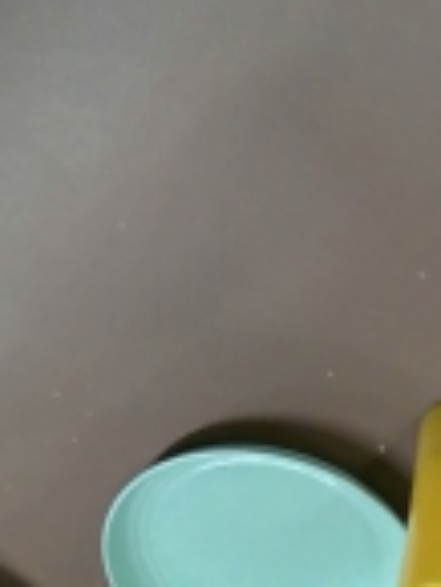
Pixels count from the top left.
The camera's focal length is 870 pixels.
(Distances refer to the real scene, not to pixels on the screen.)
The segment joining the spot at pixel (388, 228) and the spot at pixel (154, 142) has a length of 4.6 inches.
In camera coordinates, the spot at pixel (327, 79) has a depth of 15.0 inches.
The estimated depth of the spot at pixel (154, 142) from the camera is 16.4 inches.
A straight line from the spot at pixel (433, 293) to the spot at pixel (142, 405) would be 7.0 inches long.
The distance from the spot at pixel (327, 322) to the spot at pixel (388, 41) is 5.4 inches.
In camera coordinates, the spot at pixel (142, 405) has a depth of 19.4 inches.
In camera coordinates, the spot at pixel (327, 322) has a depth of 17.2 inches.
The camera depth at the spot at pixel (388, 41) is 14.5 inches.
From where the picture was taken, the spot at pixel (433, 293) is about 16.3 inches away.
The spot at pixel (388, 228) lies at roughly 16.0 inches from the camera.
